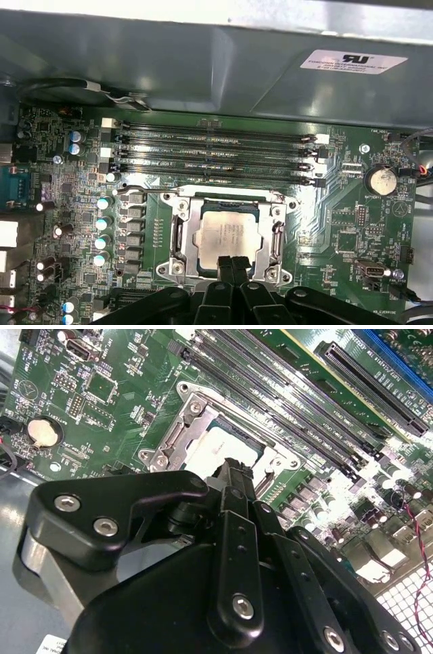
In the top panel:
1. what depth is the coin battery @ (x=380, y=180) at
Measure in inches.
7.8 inches
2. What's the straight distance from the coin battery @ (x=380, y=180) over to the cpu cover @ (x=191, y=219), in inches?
5.6 inches
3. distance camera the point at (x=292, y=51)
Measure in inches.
3.4 inches
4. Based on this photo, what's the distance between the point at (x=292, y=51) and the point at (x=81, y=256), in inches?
7.8 inches
